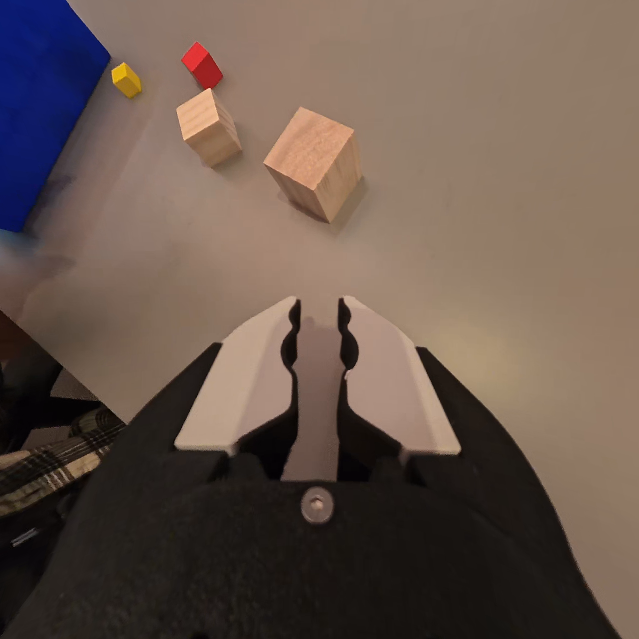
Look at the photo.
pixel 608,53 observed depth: 8 inches
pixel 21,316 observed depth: 13 inches
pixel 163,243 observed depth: 11 inches
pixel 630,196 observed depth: 7 inches
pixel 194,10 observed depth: 13 inches
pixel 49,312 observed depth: 13 inches
